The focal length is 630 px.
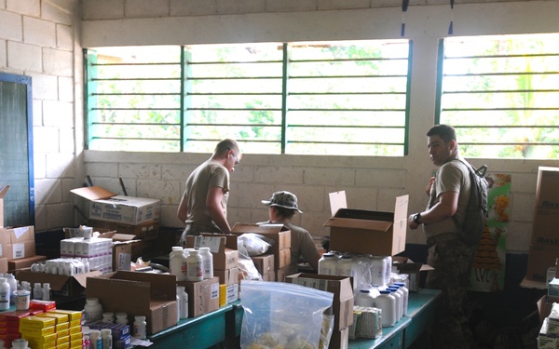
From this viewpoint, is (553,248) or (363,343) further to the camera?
(553,248)

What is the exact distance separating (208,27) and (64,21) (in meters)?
1.40

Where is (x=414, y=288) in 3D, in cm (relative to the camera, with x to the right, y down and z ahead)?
(92, 78, 431)

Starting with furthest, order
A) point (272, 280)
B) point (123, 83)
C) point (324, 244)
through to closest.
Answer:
point (123, 83) → point (324, 244) → point (272, 280)

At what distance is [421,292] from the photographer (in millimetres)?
4352

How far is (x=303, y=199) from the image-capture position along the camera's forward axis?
555 centimetres

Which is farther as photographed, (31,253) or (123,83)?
(123,83)

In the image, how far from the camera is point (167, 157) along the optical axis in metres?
5.93

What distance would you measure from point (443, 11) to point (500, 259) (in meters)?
2.04

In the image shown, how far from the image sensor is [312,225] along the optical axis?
18.1 feet

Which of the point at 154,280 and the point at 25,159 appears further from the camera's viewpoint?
the point at 25,159

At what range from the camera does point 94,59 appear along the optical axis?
629cm

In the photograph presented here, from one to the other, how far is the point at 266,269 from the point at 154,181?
2.28 metres

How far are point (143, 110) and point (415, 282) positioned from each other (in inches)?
126

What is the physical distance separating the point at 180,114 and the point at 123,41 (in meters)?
0.90

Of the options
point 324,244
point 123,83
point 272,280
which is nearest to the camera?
point 272,280

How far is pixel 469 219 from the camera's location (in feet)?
14.8

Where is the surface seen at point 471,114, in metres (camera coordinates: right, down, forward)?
(1.57, -0.49, 5.17)

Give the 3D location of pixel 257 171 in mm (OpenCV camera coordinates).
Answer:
(-196, -25, 5668)

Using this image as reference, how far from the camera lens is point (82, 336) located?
262cm

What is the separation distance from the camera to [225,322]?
3.58 m

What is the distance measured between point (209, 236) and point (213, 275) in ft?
0.76

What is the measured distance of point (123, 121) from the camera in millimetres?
6219
